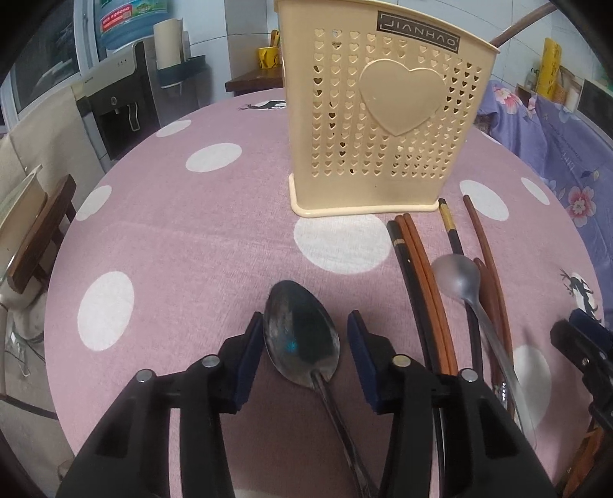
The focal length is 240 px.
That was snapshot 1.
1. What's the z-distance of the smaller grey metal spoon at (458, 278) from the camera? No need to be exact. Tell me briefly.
Somewhere near 5 in.
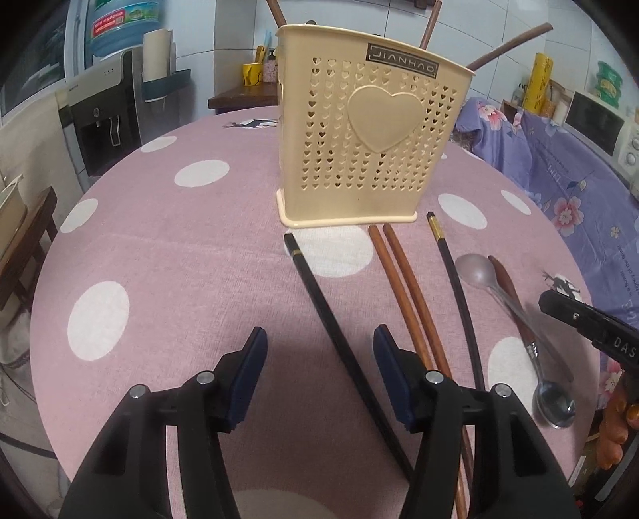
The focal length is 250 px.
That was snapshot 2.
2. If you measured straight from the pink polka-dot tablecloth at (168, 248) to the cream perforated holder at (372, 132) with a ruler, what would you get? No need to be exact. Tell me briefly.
7 in
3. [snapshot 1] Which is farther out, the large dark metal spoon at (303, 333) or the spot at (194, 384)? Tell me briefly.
My answer is the large dark metal spoon at (303, 333).
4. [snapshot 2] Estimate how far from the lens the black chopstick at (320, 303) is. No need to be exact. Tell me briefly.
Its depth is about 6 in.
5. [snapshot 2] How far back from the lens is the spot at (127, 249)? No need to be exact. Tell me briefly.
Close to 7 in.
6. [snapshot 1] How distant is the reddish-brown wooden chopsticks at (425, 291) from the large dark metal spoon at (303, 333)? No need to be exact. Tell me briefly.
The distance is about 3 in.
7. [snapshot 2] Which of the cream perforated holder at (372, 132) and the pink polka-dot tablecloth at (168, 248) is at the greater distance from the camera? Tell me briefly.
The pink polka-dot tablecloth is the more distant one.
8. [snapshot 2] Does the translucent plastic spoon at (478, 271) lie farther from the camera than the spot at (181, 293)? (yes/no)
yes
